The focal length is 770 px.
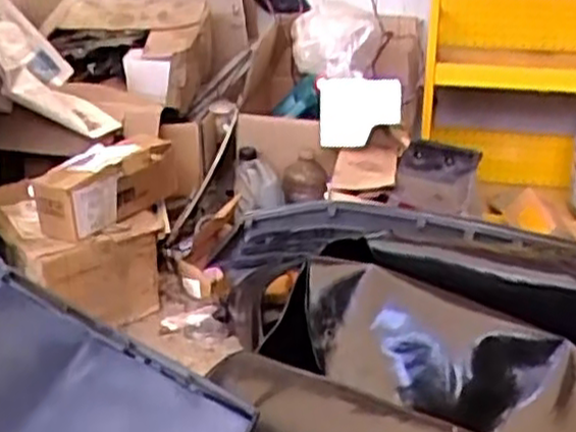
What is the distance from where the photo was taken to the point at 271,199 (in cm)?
174.7

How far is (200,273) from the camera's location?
173.3 centimetres

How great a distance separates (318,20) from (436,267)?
1.025 m

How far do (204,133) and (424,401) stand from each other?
102.3cm

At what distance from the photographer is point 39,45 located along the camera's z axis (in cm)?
158.7

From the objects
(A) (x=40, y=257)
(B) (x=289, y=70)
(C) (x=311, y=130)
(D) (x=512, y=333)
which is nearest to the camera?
(D) (x=512, y=333)

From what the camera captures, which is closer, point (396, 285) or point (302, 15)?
point (396, 285)

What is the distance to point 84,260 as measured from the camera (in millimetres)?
1538

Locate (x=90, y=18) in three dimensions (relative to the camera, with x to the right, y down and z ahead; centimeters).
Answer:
(-48.4, -48.3, 188.5)

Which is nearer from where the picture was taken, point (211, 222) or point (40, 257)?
point (40, 257)

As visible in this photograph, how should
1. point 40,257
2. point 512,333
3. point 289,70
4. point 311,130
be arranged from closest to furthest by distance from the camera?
point 512,333
point 40,257
point 311,130
point 289,70

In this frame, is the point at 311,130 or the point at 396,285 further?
the point at 311,130

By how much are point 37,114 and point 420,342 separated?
1.017m

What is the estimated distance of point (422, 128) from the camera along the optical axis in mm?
1801

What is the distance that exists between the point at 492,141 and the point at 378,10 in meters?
0.450

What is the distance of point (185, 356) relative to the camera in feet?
5.200

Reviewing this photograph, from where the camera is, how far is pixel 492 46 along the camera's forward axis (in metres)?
1.807

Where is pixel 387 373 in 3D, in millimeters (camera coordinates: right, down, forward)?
(140, 221, 1071)

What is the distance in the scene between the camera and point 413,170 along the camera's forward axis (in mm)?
1521

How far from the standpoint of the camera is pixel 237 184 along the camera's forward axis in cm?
184.7

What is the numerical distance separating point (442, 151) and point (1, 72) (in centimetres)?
89.5

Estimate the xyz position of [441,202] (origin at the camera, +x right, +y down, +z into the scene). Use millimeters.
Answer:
(302, -27, 1497)

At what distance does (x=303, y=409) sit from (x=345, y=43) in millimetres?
1205
